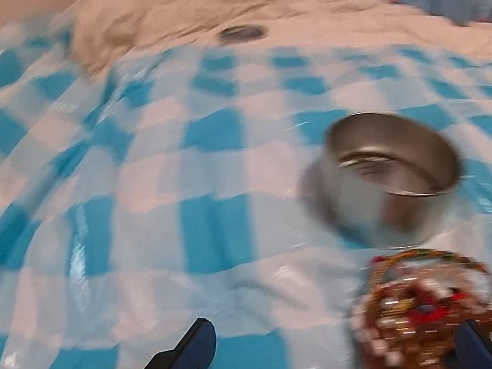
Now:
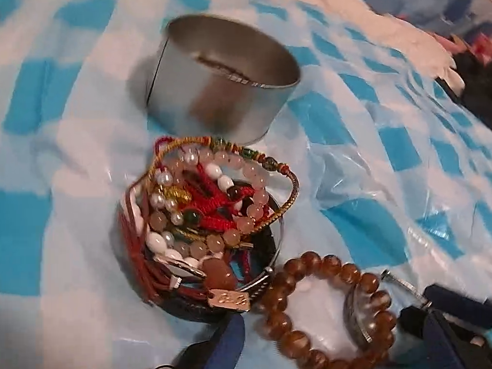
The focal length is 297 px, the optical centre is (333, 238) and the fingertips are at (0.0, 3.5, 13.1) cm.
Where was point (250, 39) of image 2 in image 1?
[403, 129]
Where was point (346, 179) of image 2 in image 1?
out of view
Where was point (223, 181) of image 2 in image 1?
[437, 291]
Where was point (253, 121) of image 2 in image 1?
[433, 216]
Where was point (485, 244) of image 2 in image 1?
out of view
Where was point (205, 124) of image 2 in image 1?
[395, 230]
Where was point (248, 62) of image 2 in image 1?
[405, 147]
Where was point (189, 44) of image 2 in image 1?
[344, 146]
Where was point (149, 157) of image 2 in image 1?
[359, 278]
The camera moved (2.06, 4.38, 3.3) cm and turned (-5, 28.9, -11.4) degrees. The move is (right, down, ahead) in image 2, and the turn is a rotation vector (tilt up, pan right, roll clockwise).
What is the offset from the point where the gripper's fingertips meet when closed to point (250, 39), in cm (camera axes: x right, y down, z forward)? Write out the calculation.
In image 1: (403, 129)
Lens distortion: too large to triangulate
Depth by eye ~ 18.2 cm
Right of the camera ~ -6.3 cm
Down from the camera ~ -15.2 cm
From the fingertips = (right, down, depth) - fingertips = (-6.3, -15.2, 18.2) - (0.0, 3.5, 13.1) = (-6.3, -18.7, 5.1) cm
Would closing now pinch that exact spot? no
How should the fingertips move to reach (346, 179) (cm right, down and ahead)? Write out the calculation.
In image 1: out of view, so can't triangulate
Depth by eye ~ 21.0 cm
Right of the camera ~ 1.0 cm
Down from the camera ~ -4.3 cm
From the fingertips = (right, down, depth) - fingertips = (1.0, -4.3, 21.0) - (0.0, 3.5, 13.1) = (1.0, -7.8, 7.9) cm
Would closing now pinch that exact spot? no
